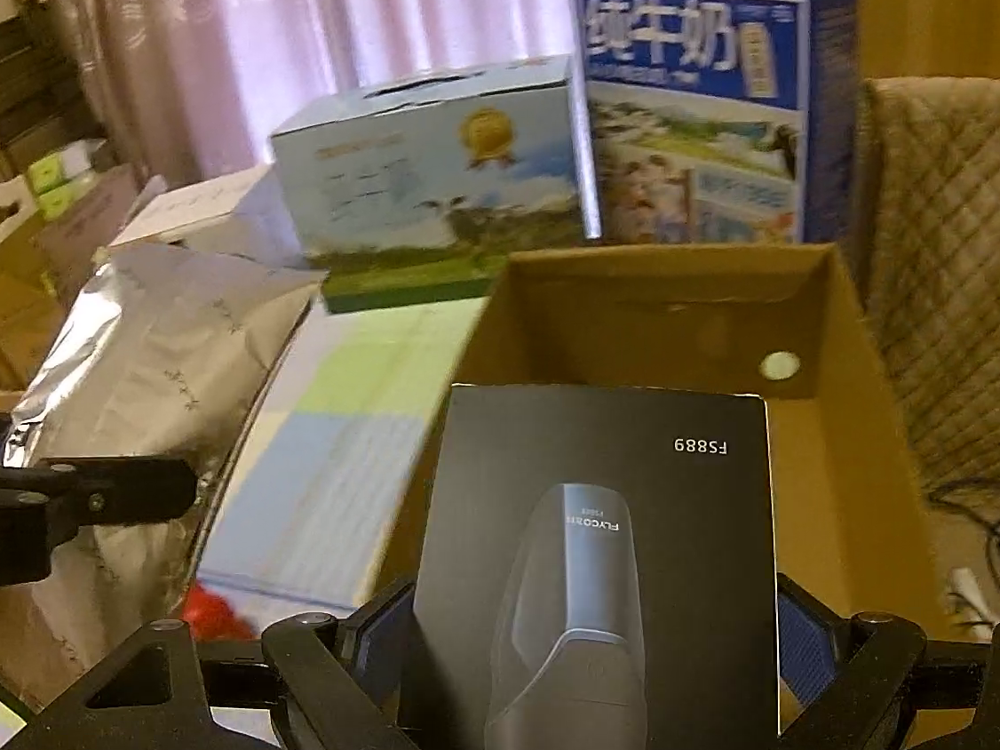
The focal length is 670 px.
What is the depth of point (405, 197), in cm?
55.6
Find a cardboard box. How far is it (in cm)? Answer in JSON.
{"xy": [414, 186], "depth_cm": 54.9}
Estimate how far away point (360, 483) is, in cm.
46.7
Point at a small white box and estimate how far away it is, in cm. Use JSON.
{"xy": [236, 213], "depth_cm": 57.6}
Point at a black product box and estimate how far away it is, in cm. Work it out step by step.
Pixel: (596, 582)
Opposite edges: (417, 580), (774, 576)
Apparent size = √((774 − 417)² + (580 − 576)²) = 357 px
Real size ≈ 7.0 cm
Depth = focal length × real size ÷ apparent size = 670 × 7.0 ÷ 357 = 13.1 cm
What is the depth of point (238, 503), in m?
0.46
